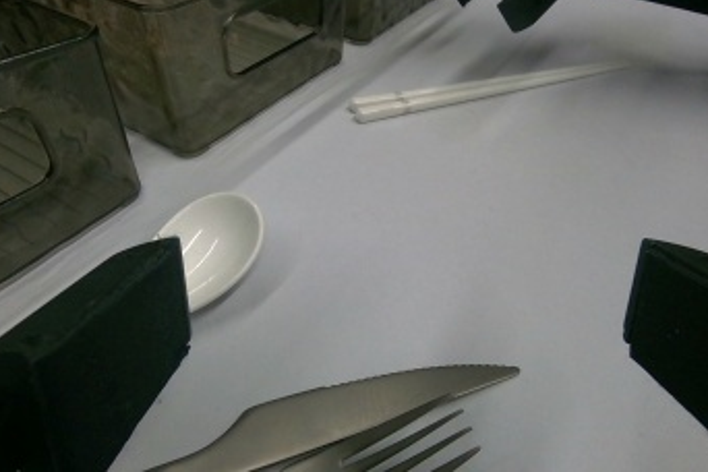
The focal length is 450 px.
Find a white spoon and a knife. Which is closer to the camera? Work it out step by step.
White spoon: at (216, 226), depth ≈ 18.8 cm
Knife: at (295, 425), depth ≈ 14.5 cm
Comparison: 14.5 < 18.8
Answer: knife
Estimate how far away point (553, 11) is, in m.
0.434
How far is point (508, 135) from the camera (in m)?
0.279
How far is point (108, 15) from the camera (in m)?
0.193
